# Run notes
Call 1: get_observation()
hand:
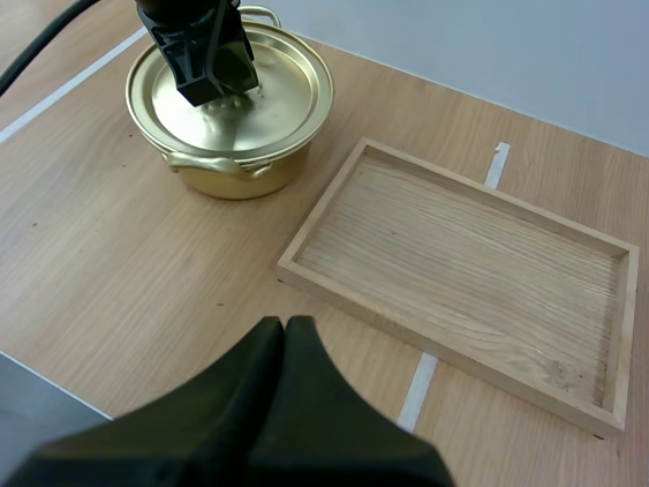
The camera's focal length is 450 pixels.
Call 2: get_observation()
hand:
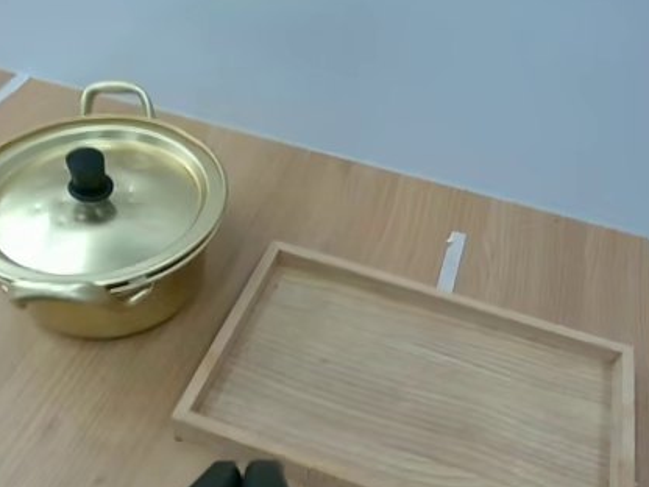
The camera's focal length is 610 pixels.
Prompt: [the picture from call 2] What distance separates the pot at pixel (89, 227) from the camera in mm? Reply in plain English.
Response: The camera is 365 mm from the pot at pixel (89, 227).

